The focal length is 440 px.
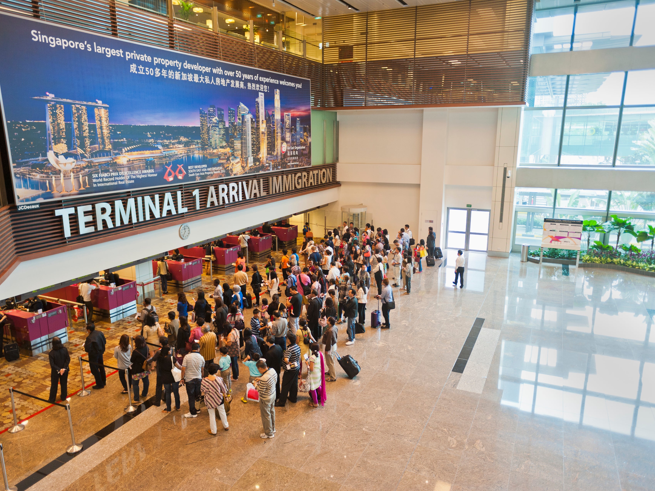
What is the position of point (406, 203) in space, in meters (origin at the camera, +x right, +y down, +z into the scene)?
(3.71, -1.97, 21.08)

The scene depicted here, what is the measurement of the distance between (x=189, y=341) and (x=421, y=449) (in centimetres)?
466

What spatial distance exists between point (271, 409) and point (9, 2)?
840 cm

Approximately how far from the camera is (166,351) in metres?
7.45

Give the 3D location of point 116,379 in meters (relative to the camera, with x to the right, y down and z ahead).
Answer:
(-4.34, 2.75, 8.97)

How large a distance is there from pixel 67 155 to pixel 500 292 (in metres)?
12.9

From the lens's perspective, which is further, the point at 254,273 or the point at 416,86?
the point at 416,86

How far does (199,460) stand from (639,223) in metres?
19.5

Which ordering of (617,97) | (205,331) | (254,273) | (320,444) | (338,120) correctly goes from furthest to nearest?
(338,120) → (617,97) → (254,273) → (205,331) → (320,444)

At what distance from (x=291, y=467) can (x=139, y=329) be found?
22.1ft

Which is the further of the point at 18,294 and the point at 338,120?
the point at 338,120

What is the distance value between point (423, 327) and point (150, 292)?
843cm

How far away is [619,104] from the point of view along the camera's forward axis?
17.9 meters

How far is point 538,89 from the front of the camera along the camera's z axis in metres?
18.8

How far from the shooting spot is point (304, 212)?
21317 millimetres

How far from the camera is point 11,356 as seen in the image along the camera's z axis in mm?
9875

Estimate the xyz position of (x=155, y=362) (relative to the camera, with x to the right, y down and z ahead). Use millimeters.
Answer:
(-3456, 2346, 8774)

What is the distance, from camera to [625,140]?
18.1 meters

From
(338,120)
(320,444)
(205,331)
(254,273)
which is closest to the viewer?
(320,444)

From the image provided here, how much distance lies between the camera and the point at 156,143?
36.0ft

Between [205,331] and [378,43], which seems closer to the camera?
[205,331]

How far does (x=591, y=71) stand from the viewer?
17.4 meters

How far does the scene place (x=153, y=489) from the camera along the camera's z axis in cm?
608
